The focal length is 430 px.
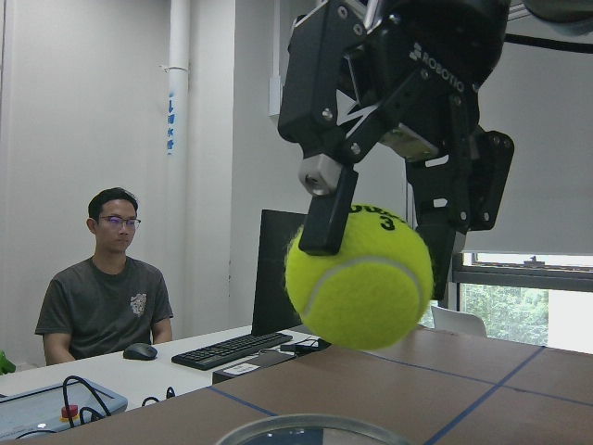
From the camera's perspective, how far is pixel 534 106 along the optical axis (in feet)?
7.276

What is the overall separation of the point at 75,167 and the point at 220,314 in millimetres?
1138

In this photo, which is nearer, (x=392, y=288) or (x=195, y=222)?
(x=392, y=288)

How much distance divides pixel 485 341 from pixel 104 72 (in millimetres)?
2401

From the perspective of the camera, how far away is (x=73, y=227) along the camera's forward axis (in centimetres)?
234.2

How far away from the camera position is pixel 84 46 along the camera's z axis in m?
2.394

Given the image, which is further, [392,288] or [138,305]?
[138,305]

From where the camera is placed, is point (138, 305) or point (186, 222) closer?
point (138, 305)

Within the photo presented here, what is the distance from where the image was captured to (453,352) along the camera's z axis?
3.465 feet

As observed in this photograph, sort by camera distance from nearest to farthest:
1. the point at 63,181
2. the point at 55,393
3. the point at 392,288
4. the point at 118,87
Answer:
the point at 392,288 → the point at 55,393 → the point at 63,181 → the point at 118,87

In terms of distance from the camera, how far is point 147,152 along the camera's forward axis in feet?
8.779

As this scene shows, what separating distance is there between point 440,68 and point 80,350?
5.521ft

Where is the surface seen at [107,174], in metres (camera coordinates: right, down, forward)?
(-1.092, -0.287, 2.491)

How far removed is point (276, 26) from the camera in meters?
2.673

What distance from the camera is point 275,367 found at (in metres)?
0.916

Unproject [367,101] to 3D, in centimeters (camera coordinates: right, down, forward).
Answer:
(3.3, -5.7, 20.0)

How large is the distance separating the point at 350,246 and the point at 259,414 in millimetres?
591

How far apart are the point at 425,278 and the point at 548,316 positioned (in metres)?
2.627

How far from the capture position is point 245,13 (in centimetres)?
248.5

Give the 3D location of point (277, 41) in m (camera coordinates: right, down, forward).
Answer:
(-0.118, -1.132, 2.659)

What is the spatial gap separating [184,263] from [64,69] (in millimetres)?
1250

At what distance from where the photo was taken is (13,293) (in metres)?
2.126

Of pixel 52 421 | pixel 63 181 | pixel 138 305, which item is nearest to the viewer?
pixel 52 421
